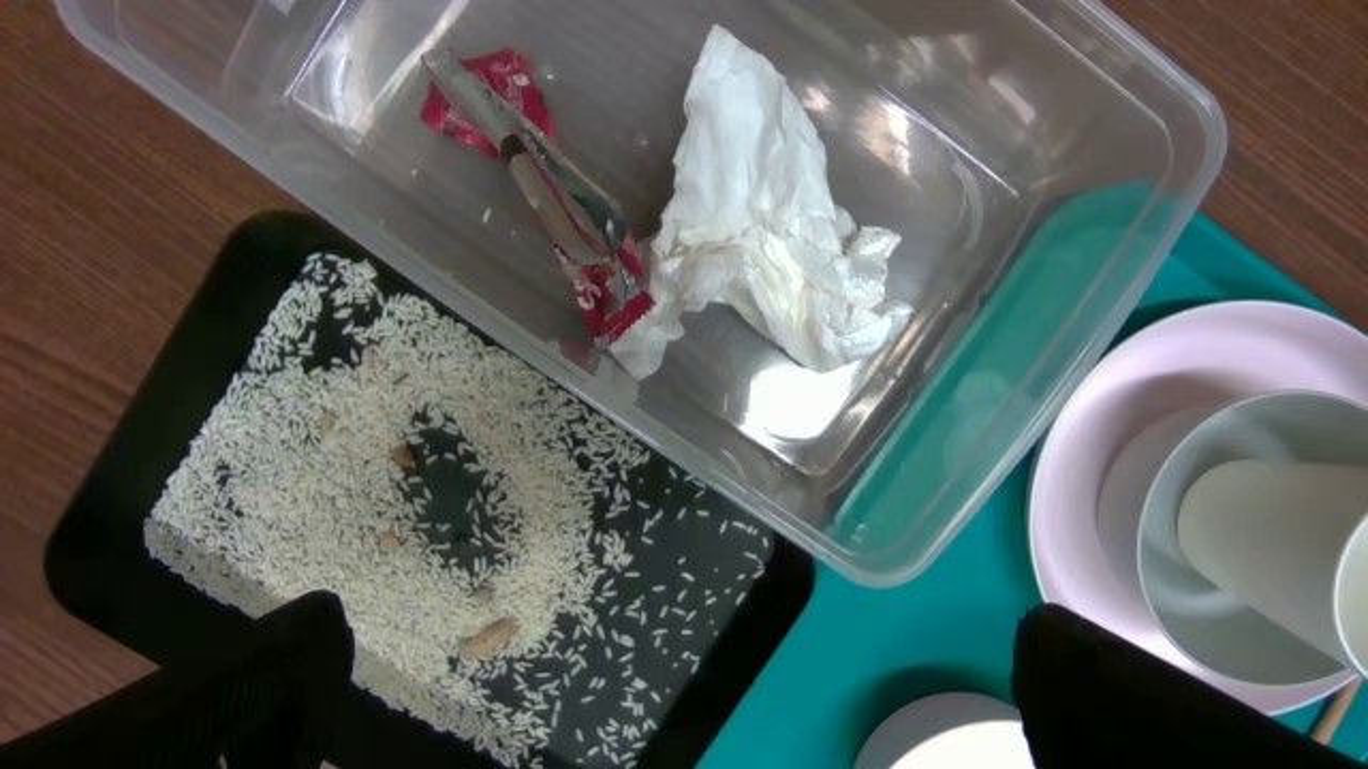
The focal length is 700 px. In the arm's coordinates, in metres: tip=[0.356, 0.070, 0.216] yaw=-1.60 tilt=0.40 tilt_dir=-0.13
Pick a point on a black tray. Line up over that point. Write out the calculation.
Black tray: at (116, 588)
Where the gripper would land: (668, 472)
Offset right in the picture: about -0.249 m
Offset up in the picture: about -0.071 m
Picture right, in the arm's axes = (cos(yaw), sin(yaw)) = (cos(-1.60), sin(-1.60)) = (-0.029, -1.000)
Picture up, in the arm's axes = (-sin(yaw), cos(yaw)) = (1.000, -0.029)
Move = offset right * picture right + offset up * picture up = -0.249 * (-0.029, -1.000) + (-0.071) * (1.000, -0.029) = (-0.064, 0.251) m
Target = tip + move = (0.356, 0.070) + (-0.064, 0.251) = (0.292, 0.321) m
Distance to move = sqrt((-0.064)^2 + 0.251^2) = 0.259 m
Lined up to begin with (within 0.02 m)? 0.259 >= 0.02, so no
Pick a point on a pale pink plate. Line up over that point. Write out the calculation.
Pale pink plate: at (1232, 351)
Where the gripper would land: (668, 472)
Offset right in the picture: about 0.255 m
Offset up in the picture: about 0.039 m
Picture right, in the arm's axes = (cos(yaw), sin(yaw)) = (cos(-1.60), sin(-1.60)) = (-0.029, -1.000)
Picture up, in the arm's axes = (-sin(yaw), cos(yaw)) = (1.000, -0.029)
Move = offset right * picture right + offset up * picture up = 0.255 * (-0.029, -1.000) + 0.039 * (1.000, -0.029) = (0.032, -0.256) m
Target = tip + move = (0.356, 0.070) + (0.032, -0.256) = (0.388, -0.186) m
Distance to move = sqrt(0.032^2 + (-0.256)^2) = 0.258 m
Lined up to begin with (within 0.02 m)? 0.258 >= 0.02, so no
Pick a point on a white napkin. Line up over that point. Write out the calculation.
White napkin: at (757, 246)
Where the gripper would land: (668, 472)
Offset right in the picture: about 0.034 m
Offset up in the picture: about 0.078 m
Picture right, in the arm's axes = (cos(yaw), sin(yaw)) = (cos(-1.60), sin(-1.60)) = (-0.029, -1.000)
Picture up, in the arm's axes = (-sin(yaw), cos(yaw)) = (1.000, -0.029)
Move = offset right * picture right + offset up * picture up = 0.034 * (-0.029, -1.000) + 0.078 * (1.000, -0.029) = (0.077, -0.036) m
Target = tip + move = (0.356, 0.070) + (0.077, -0.036) = (0.433, 0.034) m
Distance to move = sqrt(0.077^2 + (-0.036)^2) = 0.085 m
Lined up to begin with (within 0.02 m)? 0.085 >= 0.02, so no
